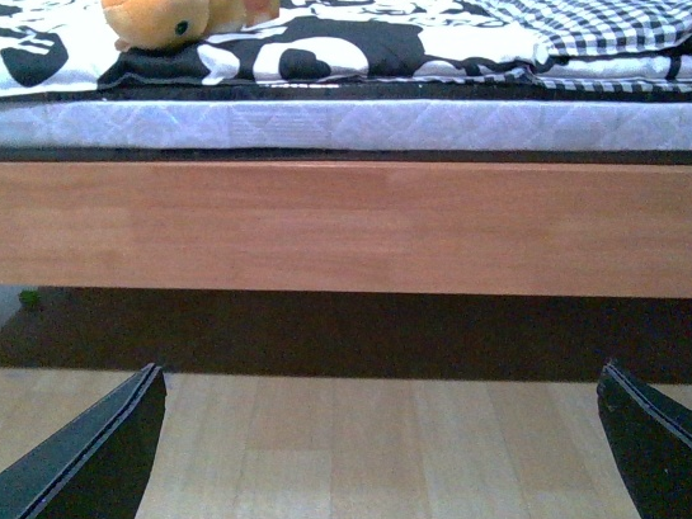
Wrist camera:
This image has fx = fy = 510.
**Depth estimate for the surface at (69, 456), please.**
Estimated at 71 mm.

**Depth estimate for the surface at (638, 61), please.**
Estimated at 591 mm.

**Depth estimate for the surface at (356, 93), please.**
Estimated at 591 mm.

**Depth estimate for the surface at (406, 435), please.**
Estimated at 771 mm.

